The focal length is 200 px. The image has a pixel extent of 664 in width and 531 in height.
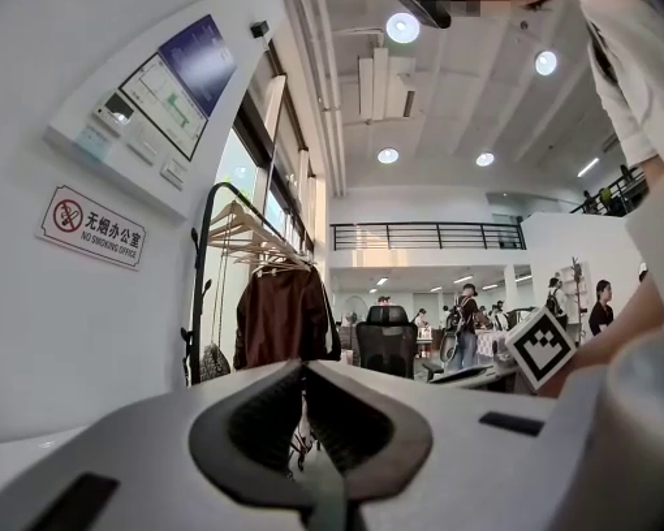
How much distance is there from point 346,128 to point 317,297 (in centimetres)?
484.7

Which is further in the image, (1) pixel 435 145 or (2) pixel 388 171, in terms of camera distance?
(2) pixel 388 171

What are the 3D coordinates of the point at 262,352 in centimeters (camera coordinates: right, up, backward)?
(-39.7, -51.3, -104.5)

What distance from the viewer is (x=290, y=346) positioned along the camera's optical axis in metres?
1.020

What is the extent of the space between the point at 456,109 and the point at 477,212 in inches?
114.25

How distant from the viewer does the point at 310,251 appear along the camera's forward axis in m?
4.090

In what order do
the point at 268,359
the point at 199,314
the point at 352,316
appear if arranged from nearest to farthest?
the point at 199,314 → the point at 268,359 → the point at 352,316

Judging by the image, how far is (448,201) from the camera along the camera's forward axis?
17.699 ft

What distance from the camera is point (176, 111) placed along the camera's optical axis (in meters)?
0.372

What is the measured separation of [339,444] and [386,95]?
4.891 metres

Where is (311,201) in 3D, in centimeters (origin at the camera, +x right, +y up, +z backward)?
(-47.0, 158.4, -465.8)

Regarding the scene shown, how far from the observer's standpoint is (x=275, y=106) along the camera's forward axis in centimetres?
201.4

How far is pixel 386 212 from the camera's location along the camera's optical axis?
18.355ft

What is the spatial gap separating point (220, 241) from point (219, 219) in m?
0.123

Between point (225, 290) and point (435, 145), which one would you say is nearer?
point (225, 290)

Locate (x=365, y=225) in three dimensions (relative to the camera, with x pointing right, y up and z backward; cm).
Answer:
(96.1, 113.4, -560.8)

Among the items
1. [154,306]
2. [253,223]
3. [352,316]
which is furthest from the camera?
[352,316]

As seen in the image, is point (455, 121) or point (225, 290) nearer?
point (225, 290)

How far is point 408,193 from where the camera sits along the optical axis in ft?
18.477

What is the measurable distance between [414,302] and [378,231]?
2.490m

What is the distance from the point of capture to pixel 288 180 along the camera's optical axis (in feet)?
7.790

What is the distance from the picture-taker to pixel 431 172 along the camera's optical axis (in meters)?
5.447

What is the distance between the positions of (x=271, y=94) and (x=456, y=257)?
5548 millimetres
